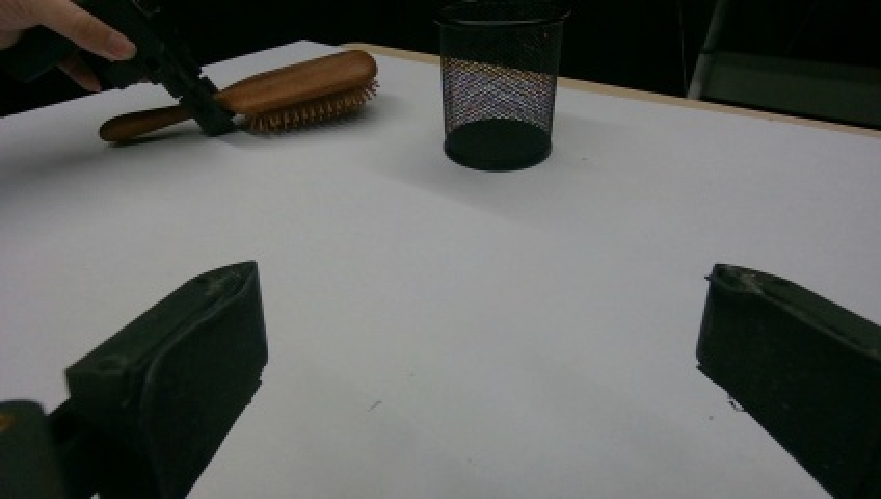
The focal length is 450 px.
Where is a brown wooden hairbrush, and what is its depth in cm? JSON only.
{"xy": [312, 90], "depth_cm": 37.9}
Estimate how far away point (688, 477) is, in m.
0.149
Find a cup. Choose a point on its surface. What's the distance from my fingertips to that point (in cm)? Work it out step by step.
Where the fingertips would meet: pixel (475, 275), depth: about 11.2 cm
Cup: pixel (499, 36), depth: about 26.6 cm
Ahead = object depth - fingertip depth = 26.6 - 11.2 = 15.4 cm
Right of the fingertips: about 2.7 cm
Down from the fingertips: about -13.2 cm
Straight-line distance = sqrt(ahead^2 + right^2 + down^2) = sqrt(15.4^2 + 2.7^2 + (-13.2)^2) = 20.5 cm
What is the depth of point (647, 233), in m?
0.256
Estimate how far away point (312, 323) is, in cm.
21.2
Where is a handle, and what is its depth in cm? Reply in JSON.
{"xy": [129, 125], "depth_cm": 38.0}
